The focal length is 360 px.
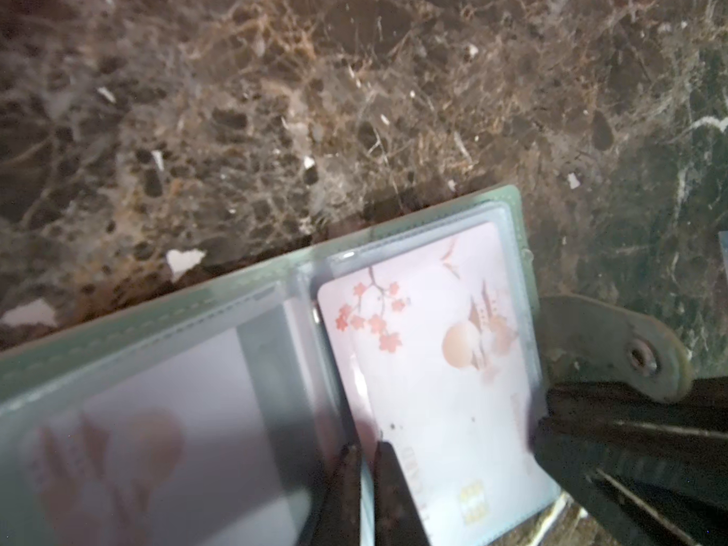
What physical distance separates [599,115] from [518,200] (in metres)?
0.07

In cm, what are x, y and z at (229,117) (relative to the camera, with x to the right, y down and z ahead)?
(-3.2, -3.5, 8.5)

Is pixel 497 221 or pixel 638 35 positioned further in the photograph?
pixel 638 35

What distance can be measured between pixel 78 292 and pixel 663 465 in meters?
0.14

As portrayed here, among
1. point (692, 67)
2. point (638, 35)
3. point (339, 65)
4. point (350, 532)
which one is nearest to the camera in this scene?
point (350, 532)

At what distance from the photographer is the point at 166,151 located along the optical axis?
0.08m

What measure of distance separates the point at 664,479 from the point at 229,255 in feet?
0.39

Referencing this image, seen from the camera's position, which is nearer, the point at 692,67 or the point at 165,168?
the point at 165,168

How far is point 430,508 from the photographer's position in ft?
0.36

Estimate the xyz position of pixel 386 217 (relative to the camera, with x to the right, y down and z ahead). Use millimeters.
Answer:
(7, -16, 107)

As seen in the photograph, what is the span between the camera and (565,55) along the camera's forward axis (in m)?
0.14

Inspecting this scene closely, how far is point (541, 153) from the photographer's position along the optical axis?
13.9 cm

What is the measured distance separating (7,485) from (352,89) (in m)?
0.11

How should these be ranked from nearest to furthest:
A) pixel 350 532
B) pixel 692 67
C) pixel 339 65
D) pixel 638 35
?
pixel 350 532
pixel 339 65
pixel 638 35
pixel 692 67

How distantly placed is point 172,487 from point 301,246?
5.8 centimetres

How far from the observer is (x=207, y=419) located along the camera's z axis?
0.08 m

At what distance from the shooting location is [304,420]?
0.298 feet

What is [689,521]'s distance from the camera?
0.350ft

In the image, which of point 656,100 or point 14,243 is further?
point 656,100

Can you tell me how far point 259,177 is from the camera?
0.09 metres

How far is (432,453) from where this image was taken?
10.7 centimetres

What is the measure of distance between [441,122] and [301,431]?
96 mm

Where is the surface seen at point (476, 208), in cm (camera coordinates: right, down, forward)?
(3.5, -1.9, 11.2)
